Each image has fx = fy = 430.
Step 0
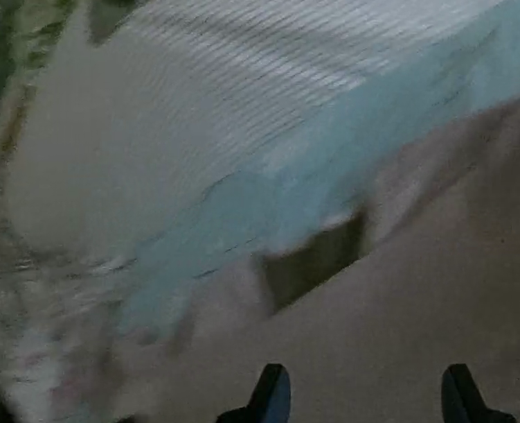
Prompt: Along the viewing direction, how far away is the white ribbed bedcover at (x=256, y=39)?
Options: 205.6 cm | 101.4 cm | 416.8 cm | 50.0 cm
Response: 50.0 cm

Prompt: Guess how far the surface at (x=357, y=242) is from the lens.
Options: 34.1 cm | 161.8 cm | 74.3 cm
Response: 34.1 cm

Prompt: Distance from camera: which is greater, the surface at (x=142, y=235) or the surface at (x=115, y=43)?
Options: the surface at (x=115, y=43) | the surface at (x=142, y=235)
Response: the surface at (x=142, y=235)

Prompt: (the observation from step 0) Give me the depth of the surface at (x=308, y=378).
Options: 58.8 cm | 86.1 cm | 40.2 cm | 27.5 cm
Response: 27.5 cm

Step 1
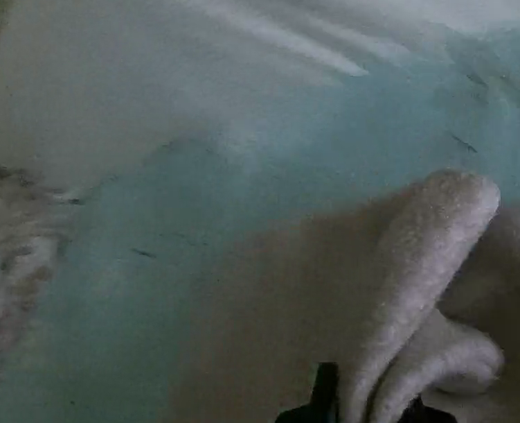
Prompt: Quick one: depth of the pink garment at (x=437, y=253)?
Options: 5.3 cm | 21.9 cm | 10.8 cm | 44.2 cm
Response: 10.8 cm

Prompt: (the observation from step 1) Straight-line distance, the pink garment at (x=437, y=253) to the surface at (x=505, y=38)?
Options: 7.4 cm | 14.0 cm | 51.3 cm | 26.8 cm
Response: 26.8 cm

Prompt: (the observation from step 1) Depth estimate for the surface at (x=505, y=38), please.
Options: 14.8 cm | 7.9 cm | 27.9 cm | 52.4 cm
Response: 27.9 cm

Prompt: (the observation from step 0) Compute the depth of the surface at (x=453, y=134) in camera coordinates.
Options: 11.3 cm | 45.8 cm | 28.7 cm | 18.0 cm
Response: 28.7 cm

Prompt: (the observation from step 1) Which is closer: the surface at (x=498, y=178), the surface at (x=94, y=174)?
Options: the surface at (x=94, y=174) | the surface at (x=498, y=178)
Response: the surface at (x=498, y=178)

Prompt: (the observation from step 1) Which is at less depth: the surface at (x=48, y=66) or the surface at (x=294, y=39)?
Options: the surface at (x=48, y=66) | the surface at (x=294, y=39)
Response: the surface at (x=294, y=39)

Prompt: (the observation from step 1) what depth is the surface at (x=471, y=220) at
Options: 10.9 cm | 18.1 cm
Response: 10.9 cm

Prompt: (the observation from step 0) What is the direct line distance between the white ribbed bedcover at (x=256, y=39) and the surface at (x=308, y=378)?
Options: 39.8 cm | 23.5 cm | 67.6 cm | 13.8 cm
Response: 39.8 cm

